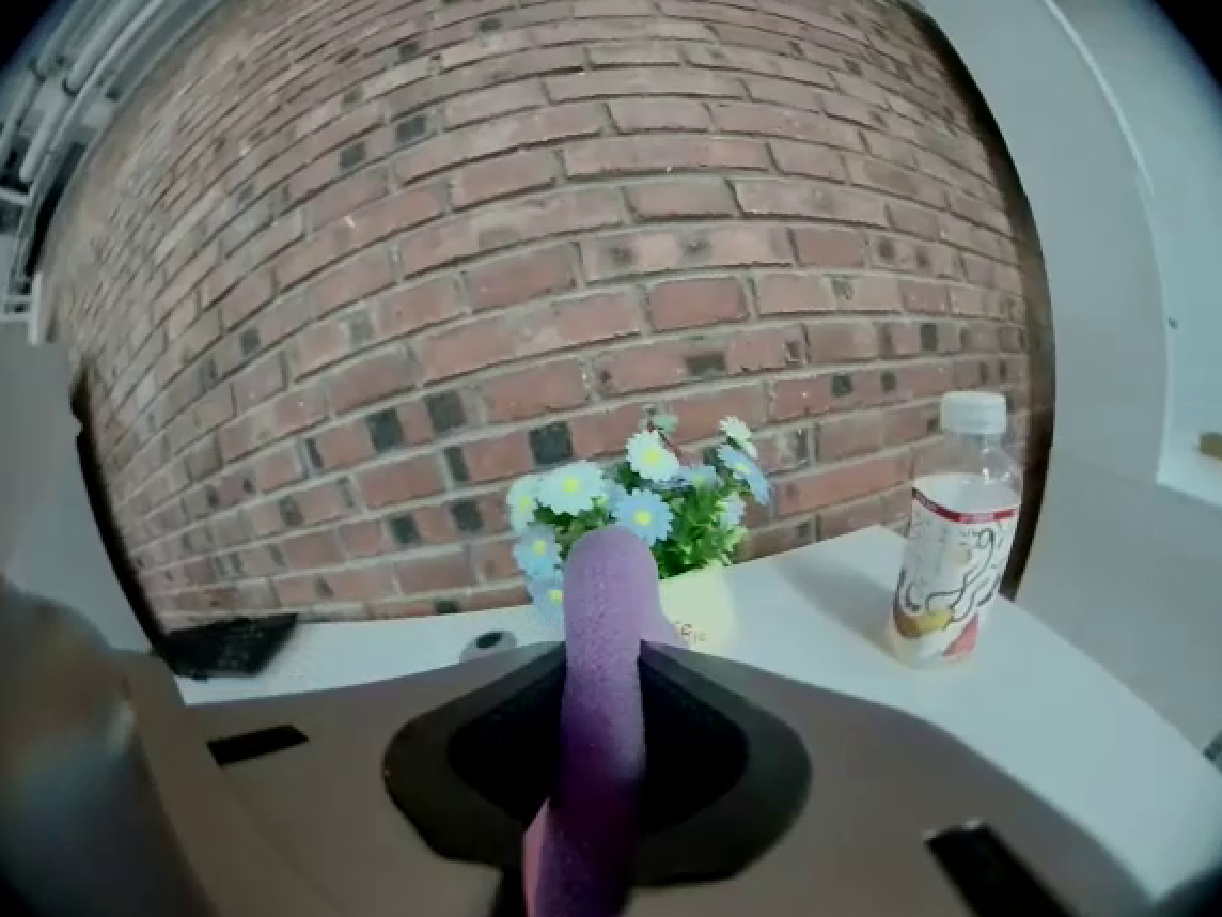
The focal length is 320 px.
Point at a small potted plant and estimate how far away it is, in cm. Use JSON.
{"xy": [680, 505], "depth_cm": 20.3}
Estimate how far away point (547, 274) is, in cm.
28.6
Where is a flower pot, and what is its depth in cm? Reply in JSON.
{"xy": [695, 601], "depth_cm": 22.0}
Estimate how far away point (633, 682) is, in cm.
8.7
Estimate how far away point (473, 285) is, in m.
0.283
